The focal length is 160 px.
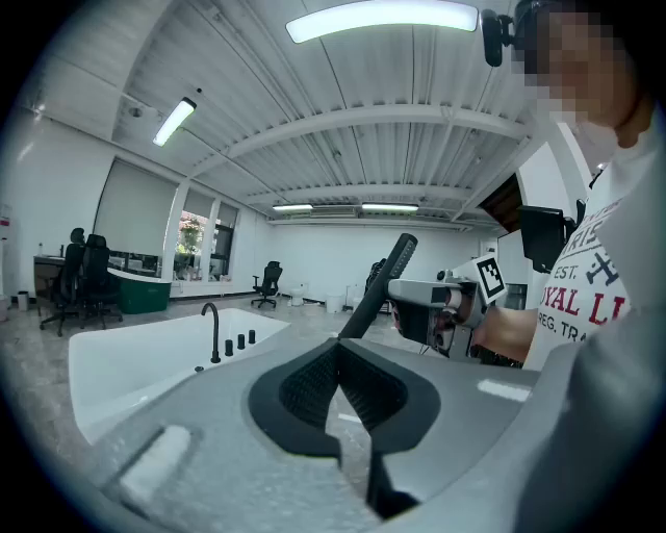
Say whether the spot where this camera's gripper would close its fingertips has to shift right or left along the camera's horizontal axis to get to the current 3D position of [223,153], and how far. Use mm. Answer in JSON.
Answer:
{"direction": "left", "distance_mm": 1814}

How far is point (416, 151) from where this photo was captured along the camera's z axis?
177.2cm

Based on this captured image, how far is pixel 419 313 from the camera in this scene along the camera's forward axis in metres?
0.214

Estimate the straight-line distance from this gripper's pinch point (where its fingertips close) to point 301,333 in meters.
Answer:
2.619

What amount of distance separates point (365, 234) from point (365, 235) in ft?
0.098

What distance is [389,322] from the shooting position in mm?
3373

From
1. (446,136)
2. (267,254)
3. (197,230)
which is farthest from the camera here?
(267,254)

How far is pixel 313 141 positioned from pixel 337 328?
312.1 cm

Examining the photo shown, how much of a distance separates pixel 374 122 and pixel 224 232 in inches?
170.70

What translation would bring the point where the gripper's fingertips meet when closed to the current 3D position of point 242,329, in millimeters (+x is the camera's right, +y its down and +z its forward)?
(-904, 609, 1248)

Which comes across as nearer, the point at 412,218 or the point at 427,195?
the point at 427,195

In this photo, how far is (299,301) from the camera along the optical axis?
14.067ft

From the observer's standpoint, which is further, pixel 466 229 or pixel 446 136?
pixel 466 229

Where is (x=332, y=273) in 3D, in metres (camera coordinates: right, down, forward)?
(-0.038, 0.308, 4.510)

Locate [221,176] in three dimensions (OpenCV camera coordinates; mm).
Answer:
(-2490, -1909, 2780)

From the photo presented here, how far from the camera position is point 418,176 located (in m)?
2.326

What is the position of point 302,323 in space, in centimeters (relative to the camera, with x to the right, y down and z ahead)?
(-61.0, 117.9, 290.2)

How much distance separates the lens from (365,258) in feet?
14.031

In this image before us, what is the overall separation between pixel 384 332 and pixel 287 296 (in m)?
3.323

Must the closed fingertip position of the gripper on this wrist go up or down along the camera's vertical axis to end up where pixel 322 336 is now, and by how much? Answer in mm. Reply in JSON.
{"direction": "down", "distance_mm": 1152}

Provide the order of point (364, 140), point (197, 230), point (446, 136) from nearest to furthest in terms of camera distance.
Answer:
point (446, 136) → point (364, 140) → point (197, 230)

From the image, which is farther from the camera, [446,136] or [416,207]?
[416,207]

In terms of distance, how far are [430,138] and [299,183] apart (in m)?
2.592

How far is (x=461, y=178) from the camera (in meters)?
2.051

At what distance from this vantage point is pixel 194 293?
114.64 inches

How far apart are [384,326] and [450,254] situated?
2629 mm

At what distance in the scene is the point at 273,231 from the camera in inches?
204.79
